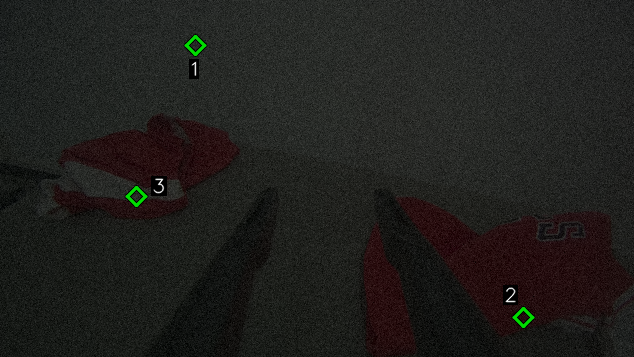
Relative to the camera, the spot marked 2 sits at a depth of 22.4 cm.
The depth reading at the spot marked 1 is 58.2 cm.
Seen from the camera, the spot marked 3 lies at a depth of 25.7 cm.
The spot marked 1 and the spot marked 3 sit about 47.4 cm from each other.
